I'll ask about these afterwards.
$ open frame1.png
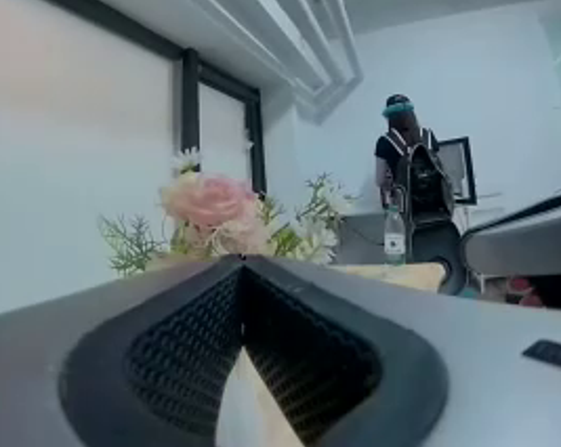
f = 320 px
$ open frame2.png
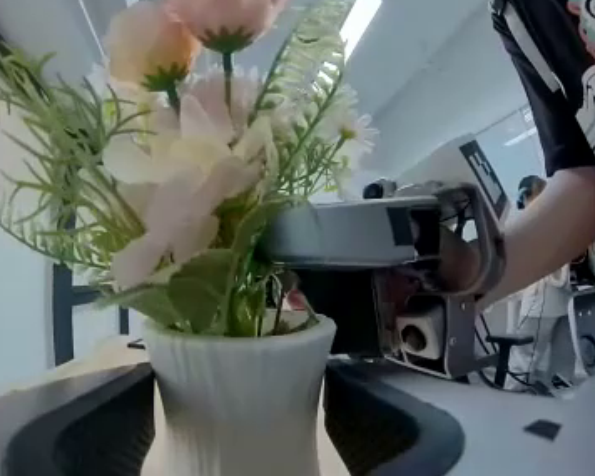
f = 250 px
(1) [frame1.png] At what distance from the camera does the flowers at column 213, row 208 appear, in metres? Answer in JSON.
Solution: {"value_m": 0.20}
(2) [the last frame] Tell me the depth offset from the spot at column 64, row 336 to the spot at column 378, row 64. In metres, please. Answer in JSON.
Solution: {"value_m": 1.98}
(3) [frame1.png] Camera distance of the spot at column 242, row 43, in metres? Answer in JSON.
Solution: {"value_m": 1.43}
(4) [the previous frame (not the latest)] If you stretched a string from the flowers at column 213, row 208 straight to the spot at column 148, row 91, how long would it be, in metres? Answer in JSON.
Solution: {"value_m": 1.34}
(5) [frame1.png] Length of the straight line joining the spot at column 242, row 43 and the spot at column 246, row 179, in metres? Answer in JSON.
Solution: {"value_m": 1.02}
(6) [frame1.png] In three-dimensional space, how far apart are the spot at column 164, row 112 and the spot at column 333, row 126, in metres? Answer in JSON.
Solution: {"value_m": 2.14}
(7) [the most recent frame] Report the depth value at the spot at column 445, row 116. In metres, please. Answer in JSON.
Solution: {"value_m": 2.88}
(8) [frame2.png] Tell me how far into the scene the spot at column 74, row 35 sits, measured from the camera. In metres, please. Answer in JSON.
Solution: {"value_m": 0.50}
